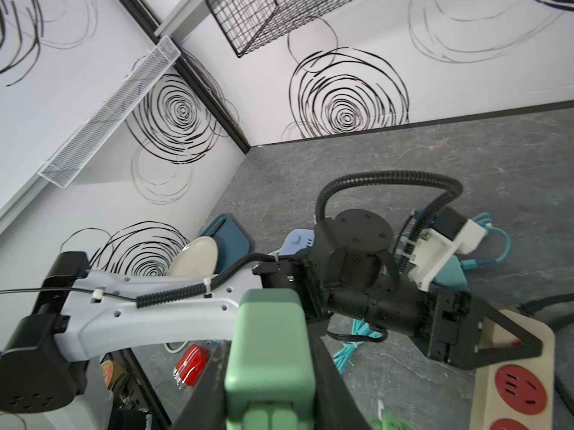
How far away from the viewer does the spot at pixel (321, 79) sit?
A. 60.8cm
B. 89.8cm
A
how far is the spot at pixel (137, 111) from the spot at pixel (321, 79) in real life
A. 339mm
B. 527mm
B
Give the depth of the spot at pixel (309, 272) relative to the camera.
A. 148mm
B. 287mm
B
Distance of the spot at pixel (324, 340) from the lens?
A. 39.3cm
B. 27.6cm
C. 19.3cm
A
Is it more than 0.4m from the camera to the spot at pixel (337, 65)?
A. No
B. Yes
B
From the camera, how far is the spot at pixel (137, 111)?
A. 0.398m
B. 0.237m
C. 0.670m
C
